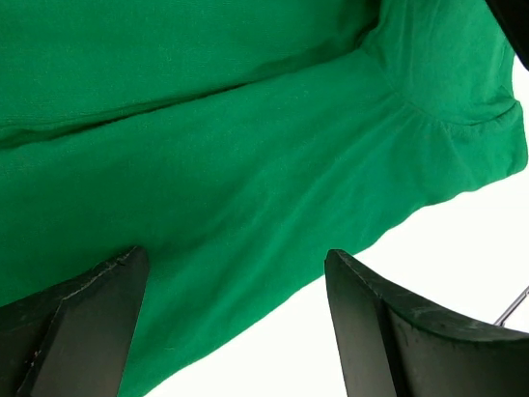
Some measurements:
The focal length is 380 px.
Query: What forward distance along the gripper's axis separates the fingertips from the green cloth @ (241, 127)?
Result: 0.046 meters
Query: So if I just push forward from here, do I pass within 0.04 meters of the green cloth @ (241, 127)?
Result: yes
